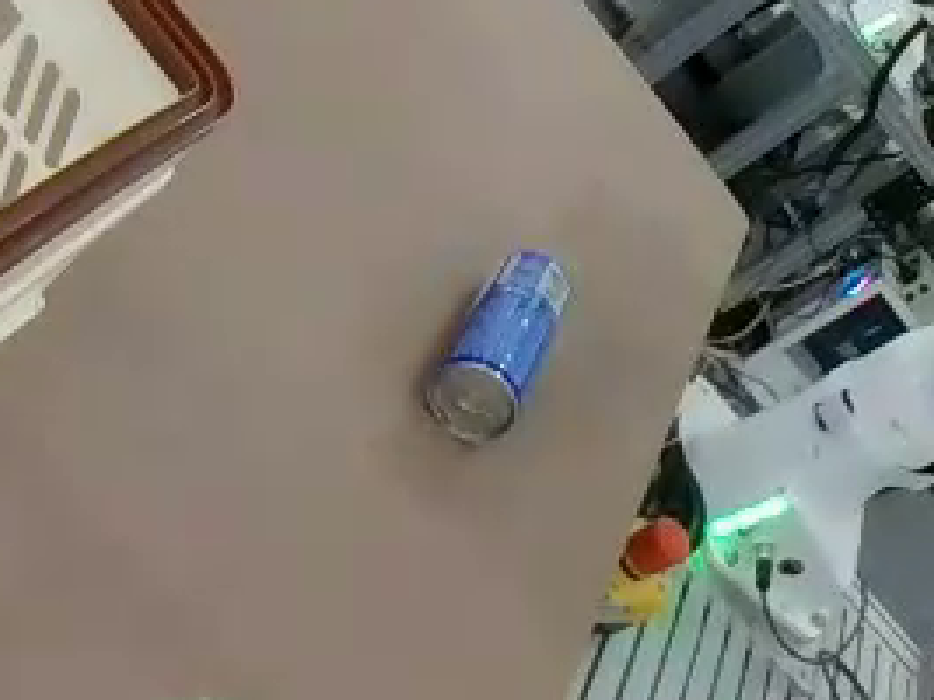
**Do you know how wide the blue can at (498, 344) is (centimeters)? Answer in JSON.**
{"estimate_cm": 5.6}

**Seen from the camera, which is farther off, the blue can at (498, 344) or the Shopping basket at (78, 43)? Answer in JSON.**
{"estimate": "blue can"}

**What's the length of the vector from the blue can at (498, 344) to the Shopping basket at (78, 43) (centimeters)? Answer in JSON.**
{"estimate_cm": 36.1}

